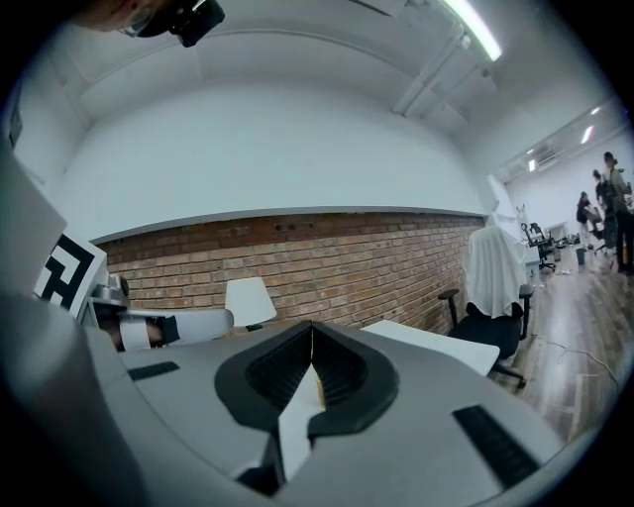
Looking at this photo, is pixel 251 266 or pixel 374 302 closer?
pixel 251 266

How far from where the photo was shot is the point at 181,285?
637mm

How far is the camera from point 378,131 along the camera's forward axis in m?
1.09

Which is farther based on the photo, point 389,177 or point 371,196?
point 389,177

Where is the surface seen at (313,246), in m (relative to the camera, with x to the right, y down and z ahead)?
(-0.005, -0.022, 0.864)

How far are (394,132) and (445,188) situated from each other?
0.78 metres

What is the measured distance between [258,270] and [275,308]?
0.721 feet

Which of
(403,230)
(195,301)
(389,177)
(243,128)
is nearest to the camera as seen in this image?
(195,301)

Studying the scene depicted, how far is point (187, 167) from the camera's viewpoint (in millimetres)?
627

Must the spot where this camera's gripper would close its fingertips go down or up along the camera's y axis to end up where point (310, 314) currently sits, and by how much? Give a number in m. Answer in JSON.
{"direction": "down", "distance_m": 0.300}

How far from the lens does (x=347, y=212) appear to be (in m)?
0.97

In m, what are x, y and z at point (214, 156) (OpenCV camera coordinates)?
(-0.569, -0.531, 0.679)

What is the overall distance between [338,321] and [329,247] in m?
0.44

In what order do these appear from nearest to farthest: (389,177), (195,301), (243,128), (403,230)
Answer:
(195,301), (243,128), (389,177), (403,230)

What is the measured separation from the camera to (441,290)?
1071 millimetres

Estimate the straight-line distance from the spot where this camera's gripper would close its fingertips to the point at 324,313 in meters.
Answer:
0.76

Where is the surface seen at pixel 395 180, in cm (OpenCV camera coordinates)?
(60.6, -51.6, 97.7)

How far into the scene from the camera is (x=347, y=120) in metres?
1.01

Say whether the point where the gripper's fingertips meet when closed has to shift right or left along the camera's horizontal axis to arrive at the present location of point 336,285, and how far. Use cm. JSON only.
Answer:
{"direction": "right", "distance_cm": 13.4}

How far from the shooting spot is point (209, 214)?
62.3 centimetres

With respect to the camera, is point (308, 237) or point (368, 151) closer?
point (308, 237)

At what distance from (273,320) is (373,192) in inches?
37.77

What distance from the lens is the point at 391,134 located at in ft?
3.74

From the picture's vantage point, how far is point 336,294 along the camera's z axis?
0.84 metres

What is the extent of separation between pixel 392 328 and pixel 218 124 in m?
1.62

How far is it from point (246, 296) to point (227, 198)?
19.00 inches

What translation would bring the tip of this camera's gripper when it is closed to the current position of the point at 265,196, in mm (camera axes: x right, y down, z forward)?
(-235, -321, 601)
